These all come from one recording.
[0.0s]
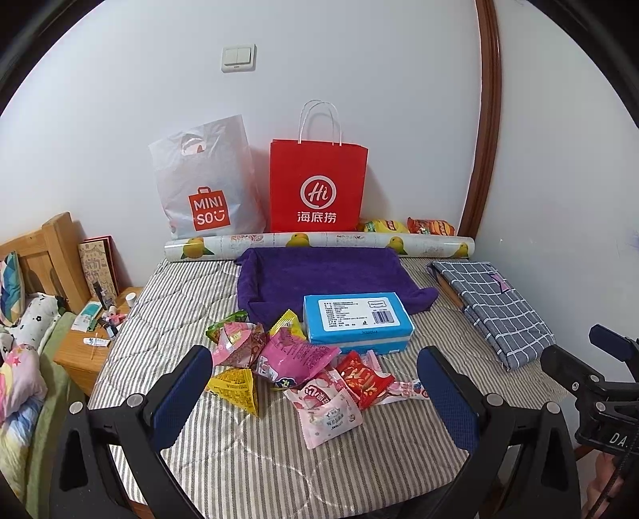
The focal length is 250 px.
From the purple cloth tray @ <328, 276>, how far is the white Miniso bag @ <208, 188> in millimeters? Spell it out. three hundred thirty-four millimetres
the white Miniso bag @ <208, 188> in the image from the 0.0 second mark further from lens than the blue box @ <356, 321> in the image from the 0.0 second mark yes
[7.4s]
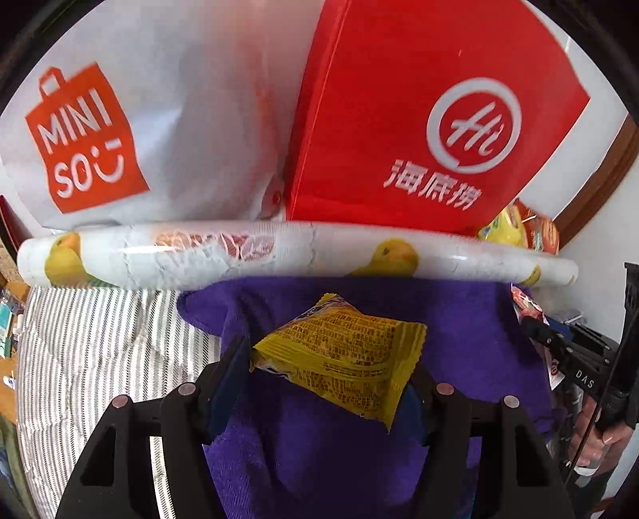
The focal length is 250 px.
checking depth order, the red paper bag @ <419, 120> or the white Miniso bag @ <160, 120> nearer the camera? the white Miniso bag
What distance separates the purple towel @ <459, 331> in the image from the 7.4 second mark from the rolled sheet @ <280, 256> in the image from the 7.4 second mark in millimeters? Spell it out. one hundred ninety-two millimetres
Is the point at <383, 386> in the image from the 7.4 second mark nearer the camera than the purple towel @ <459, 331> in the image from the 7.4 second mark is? yes
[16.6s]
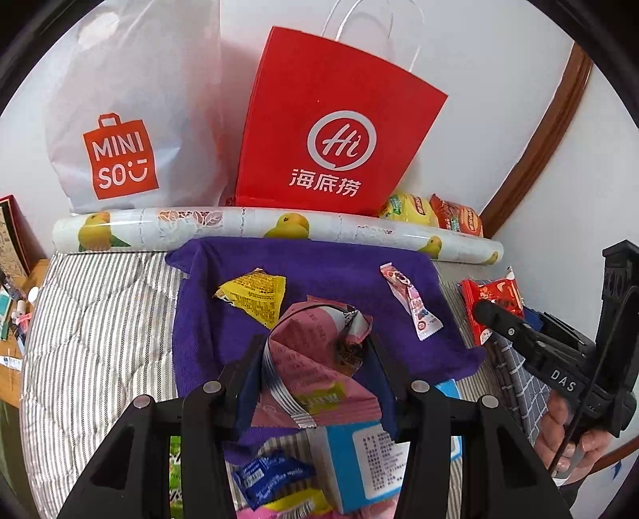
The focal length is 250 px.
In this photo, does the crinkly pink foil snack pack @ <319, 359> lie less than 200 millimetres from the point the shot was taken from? yes
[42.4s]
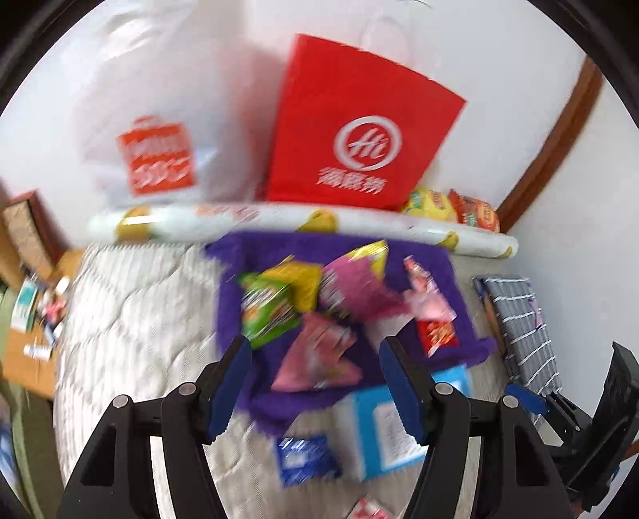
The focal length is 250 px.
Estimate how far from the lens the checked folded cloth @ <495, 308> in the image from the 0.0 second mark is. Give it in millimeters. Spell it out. four hundred thirty-five millimetres
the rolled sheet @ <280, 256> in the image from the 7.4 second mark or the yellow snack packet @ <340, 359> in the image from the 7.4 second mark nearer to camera the yellow snack packet
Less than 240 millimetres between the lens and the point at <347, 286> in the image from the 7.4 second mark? yes
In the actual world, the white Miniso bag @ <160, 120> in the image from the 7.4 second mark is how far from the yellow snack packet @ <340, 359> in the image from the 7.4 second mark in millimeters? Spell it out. one hundred thirty-four millimetres
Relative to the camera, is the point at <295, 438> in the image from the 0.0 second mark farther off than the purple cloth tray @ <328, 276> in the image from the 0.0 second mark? no
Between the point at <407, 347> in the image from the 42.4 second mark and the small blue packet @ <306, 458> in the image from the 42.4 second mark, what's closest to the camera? the small blue packet @ <306, 458> in the image from the 42.4 second mark
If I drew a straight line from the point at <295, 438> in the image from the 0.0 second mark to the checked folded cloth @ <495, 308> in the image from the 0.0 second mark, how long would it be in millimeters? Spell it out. four hundred eighty-one millimetres
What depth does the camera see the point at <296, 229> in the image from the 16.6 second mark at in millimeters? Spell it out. two hundred eighty-nine millimetres
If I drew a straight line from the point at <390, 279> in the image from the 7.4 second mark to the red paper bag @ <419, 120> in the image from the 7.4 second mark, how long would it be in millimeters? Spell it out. one hundred sixteen millimetres
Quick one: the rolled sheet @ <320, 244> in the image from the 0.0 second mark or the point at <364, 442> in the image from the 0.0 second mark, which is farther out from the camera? the rolled sheet @ <320, 244> in the image from the 0.0 second mark
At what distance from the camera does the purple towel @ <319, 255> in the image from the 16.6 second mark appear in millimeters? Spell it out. three hundred twenty millimetres
